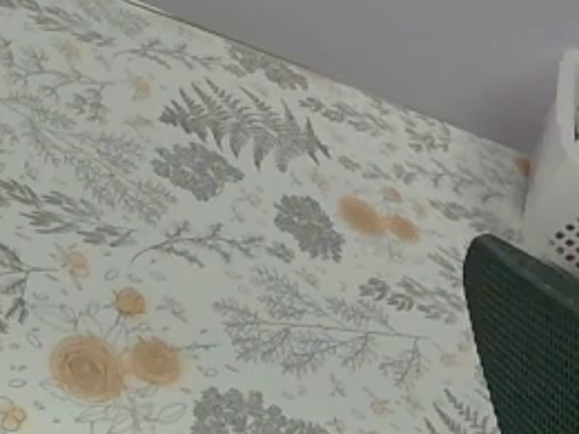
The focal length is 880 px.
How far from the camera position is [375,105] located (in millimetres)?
816

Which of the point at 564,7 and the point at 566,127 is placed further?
the point at 564,7

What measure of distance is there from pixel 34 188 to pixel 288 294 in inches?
6.84

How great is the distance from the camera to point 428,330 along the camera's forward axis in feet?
2.034

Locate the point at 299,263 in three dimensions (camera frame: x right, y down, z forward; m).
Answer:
(0.006, 0.031, 0.595)

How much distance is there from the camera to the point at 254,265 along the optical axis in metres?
0.568

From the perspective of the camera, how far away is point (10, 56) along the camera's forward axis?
1.899 feet

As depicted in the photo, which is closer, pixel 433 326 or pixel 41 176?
pixel 41 176

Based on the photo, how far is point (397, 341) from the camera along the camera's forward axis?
1.947 ft

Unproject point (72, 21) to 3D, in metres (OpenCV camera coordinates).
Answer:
(-0.166, -0.150, 0.649)

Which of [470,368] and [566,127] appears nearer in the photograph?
[470,368]

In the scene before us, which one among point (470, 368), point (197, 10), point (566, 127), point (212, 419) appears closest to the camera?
point (212, 419)

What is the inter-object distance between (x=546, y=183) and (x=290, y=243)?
0.252 meters

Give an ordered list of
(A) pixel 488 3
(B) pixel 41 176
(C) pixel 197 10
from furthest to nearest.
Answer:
(A) pixel 488 3 > (C) pixel 197 10 > (B) pixel 41 176

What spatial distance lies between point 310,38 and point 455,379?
365 millimetres

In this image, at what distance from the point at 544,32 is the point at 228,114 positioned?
0.368 meters

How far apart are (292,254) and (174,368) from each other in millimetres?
149

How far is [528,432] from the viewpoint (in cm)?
12.4

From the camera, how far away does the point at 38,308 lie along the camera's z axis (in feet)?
1.485

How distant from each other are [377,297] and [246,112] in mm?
182

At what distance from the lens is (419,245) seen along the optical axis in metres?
0.691

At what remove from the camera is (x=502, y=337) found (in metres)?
0.135

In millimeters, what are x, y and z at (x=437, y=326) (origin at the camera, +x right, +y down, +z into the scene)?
(102, 75, 631)
